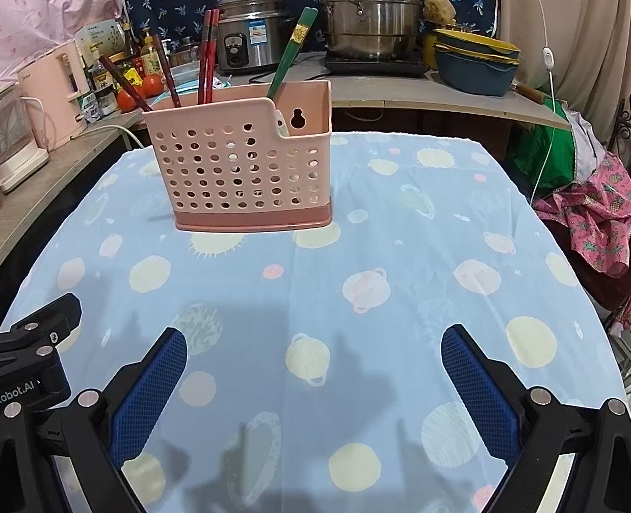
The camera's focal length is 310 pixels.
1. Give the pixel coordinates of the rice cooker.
252,33
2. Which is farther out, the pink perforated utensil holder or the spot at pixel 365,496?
Depth comparison of the pink perforated utensil holder and the spot at pixel 365,496: the farther is the pink perforated utensil holder.
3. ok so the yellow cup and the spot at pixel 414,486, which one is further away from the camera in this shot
I can't tell, because I don't see any yellow cup.
